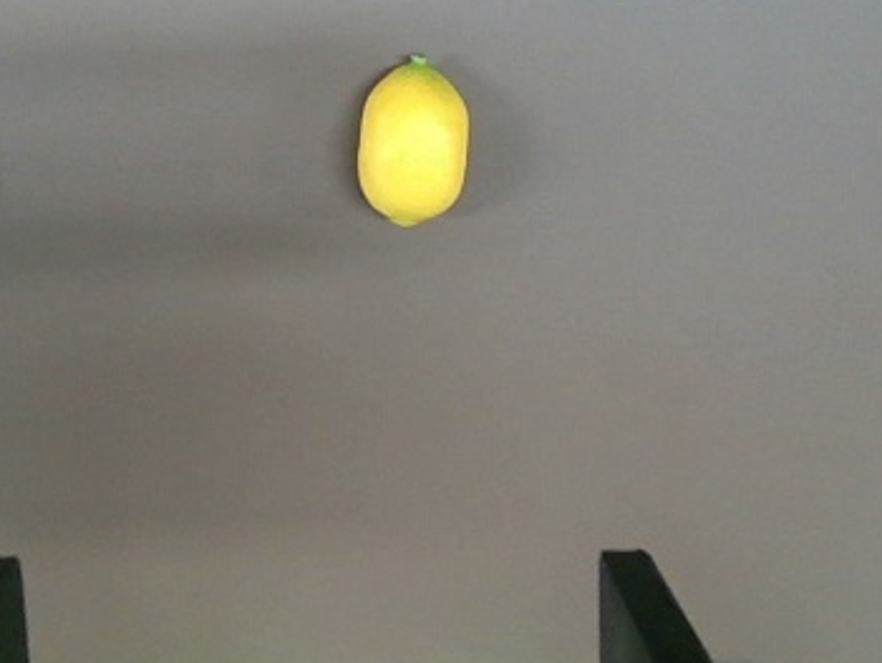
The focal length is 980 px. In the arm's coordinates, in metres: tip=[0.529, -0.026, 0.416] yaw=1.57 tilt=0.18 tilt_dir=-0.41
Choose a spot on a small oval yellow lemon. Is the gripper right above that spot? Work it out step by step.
Small oval yellow lemon: at (414, 117)
Where the gripper would land: (400, 133)
Offset right in the picture ~ 0.007 m
Offset up in the picture ~ 0.008 m
Picture right, in the arm's axes = (cos(yaw), sin(yaw)) = (cos(1.57), sin(1.57)) = (0.001, 1.000)
Picture up, in the arm's axes = (-sin(yaw), cos(yaw)) = (-1.000, 0.001)
Move = offset right * picture right + offset up * picture up = 0.007 * (0.001, 1.000) + 0.008 * (-1.000, 0.001) = (-0.008, 0.007) m
New position = tip + move = (0.529, -0.026) + (-0.008, 0.007) = (0.521, -0.019) m
Distance to move = sqrt((-0.008)**2 + 0.007**2) = 0.011 m
Lined up (within 0.02 m)? 0.011 < 0.02, so yes
